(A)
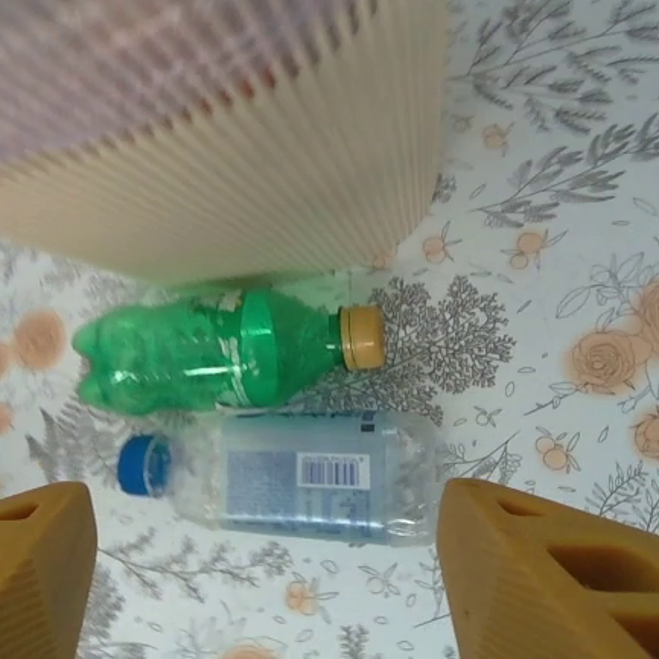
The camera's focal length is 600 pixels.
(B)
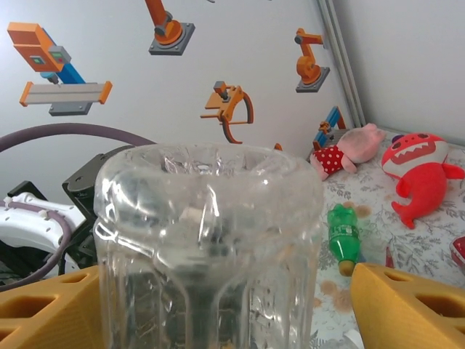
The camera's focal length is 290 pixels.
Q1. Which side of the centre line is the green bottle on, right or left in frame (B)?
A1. right

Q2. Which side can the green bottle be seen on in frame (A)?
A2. left

